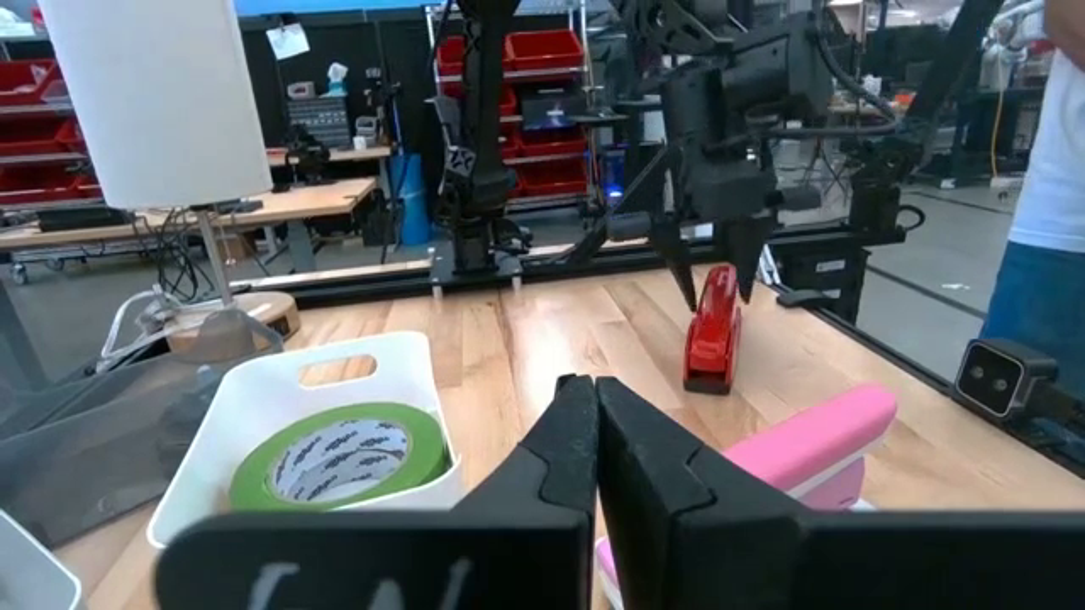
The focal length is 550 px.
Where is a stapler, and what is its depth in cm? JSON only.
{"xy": [717, 319], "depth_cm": 47.8}
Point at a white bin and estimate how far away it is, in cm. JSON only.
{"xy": [261, 400], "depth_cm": 38.6}
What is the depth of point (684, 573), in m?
0.056
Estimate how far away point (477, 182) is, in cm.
68.4
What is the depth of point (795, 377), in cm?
47.4
